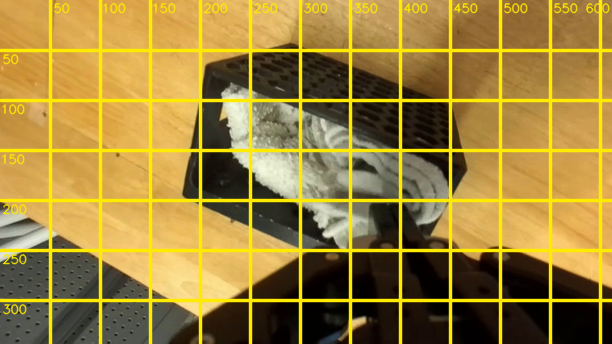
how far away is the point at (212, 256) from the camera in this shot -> approx. 16.7 in
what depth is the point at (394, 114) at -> approx. 9.0 in
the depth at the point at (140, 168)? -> approx. 16.0 in
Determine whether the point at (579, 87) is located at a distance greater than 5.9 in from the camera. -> yep
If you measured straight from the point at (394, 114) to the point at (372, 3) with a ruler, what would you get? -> approx. 4.1 in
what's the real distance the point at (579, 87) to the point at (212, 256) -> approx. 14.3 in
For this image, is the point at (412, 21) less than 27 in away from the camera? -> yep
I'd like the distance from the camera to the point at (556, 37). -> approx. 10.2 in
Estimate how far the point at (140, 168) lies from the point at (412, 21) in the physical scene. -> approx. 11.6 in
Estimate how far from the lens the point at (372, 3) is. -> approx. 11.1 in
